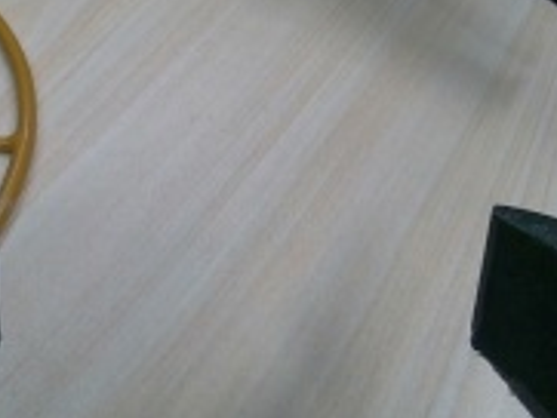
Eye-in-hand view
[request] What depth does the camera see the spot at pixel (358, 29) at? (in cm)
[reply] The camera is 21.6 centimeters from the spot at pixel (358, 29).
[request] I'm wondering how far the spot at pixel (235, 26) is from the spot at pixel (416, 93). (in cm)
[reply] 5.9 centimeters
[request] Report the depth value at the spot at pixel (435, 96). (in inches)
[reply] Its depth is about 8.0 inches.
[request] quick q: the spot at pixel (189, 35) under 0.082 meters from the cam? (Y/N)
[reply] N
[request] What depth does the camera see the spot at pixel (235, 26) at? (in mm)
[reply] I'd say 208 millimeters.
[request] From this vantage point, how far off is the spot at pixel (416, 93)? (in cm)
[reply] The camera is 20.4 centimeters from the spot at pixel (416, 93).
